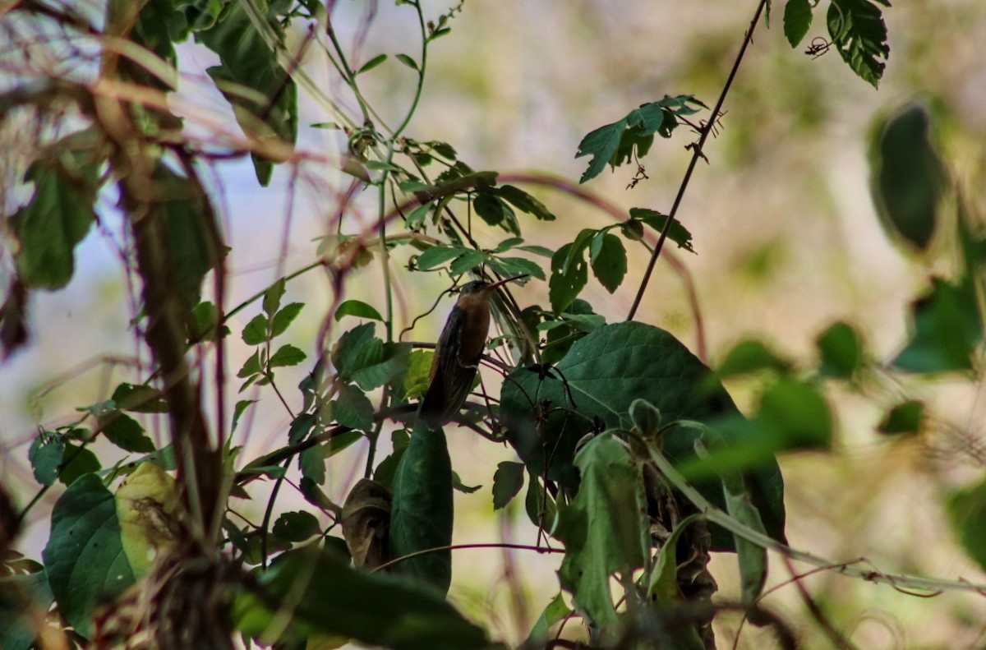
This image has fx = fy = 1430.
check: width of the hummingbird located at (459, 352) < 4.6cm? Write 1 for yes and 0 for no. 1
